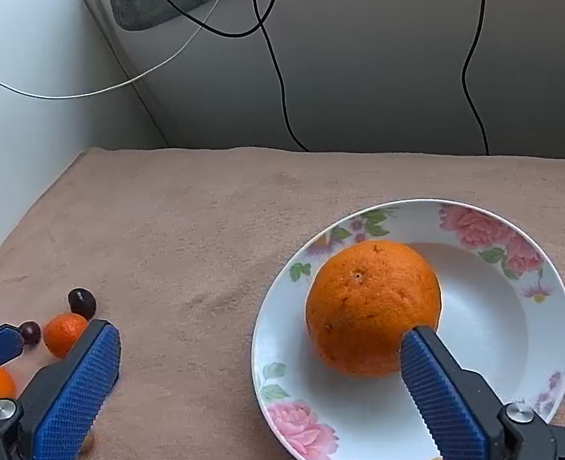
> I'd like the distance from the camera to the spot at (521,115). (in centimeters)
The spot at (521,115) sits about 38.0 cm away.
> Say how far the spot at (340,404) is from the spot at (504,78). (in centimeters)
About 35.8 cm.
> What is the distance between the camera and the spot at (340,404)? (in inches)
Its depth is about 8.0 in.
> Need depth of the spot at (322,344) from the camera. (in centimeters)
It's roughly 19.9 cm from the lens.
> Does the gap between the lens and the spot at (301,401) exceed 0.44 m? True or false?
False
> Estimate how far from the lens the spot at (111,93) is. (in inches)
The depth is 21.8 in.
